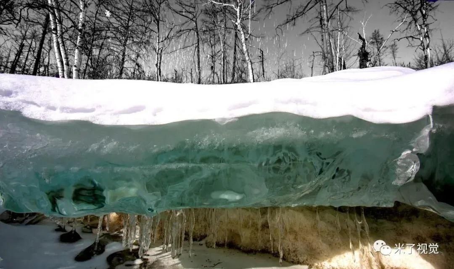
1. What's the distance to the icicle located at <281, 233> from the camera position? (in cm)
Depth: 141.2 centimeters.
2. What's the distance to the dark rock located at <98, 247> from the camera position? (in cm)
Depth: 164.7 centimeters.
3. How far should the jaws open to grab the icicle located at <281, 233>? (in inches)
I'd put it at 0.8 inches.
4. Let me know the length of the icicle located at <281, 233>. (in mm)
It's about 288 millimeters long.
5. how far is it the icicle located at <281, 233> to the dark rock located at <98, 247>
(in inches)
About 42.4 inches apart.
